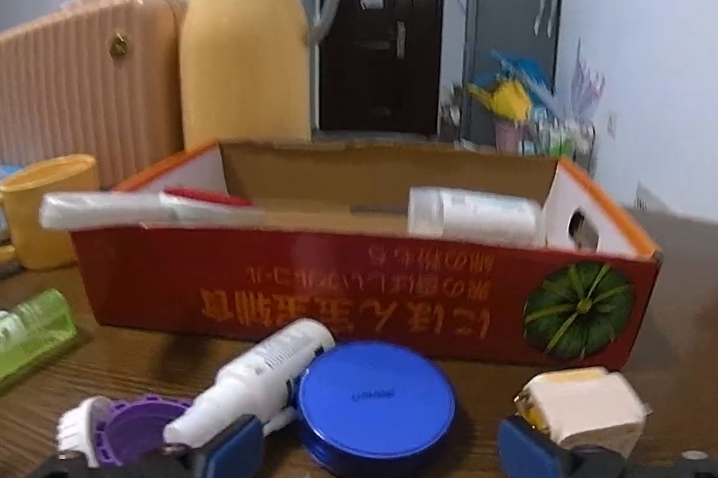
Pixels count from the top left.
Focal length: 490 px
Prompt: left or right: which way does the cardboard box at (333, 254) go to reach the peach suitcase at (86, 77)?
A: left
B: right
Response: A: left

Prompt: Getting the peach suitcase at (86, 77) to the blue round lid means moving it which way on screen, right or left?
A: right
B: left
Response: A: right

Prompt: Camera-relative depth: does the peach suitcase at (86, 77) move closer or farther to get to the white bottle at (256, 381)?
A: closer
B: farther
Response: A: closer

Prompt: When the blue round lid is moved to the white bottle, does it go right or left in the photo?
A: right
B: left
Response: B: left

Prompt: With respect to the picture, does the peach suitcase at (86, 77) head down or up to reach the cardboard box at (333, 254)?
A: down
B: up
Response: A: down

